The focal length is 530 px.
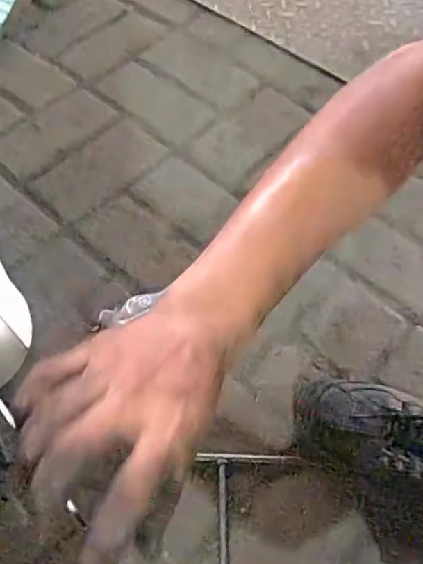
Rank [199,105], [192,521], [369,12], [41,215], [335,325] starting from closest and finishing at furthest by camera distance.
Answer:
[192,521] → [335,325] → [41,215] → [199,105] → [369,12]

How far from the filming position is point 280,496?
565 millimetres

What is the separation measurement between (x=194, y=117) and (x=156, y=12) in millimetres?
319

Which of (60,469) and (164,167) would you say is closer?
(60,469)

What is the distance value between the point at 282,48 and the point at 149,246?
46.5 cm

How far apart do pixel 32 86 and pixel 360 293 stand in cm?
64.5

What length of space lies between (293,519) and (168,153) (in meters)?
0.54

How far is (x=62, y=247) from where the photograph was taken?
0.73m

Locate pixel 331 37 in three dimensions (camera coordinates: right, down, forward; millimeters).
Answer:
(203, -420, 959)

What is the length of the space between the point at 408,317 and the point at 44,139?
0.59m

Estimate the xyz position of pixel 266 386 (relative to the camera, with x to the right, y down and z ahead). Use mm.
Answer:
(64, 124, 628)

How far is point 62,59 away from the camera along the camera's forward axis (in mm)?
958

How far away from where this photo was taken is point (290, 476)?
1.878 ft

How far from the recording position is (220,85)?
89.6 centimetres

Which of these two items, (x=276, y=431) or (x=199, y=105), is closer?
(x=276, y=431)

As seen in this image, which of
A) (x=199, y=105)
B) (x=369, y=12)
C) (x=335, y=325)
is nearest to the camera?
(x=335, y=325)

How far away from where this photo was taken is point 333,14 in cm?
100.2

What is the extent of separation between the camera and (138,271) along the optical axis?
0.71 meters

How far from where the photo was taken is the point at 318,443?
1.845 feet

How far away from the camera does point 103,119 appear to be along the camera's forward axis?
866 mm

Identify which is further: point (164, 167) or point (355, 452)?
point (164, 167)

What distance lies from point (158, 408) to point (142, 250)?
1.673 ft

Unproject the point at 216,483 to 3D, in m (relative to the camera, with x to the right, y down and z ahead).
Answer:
(0.005, 0.217, 0.564)
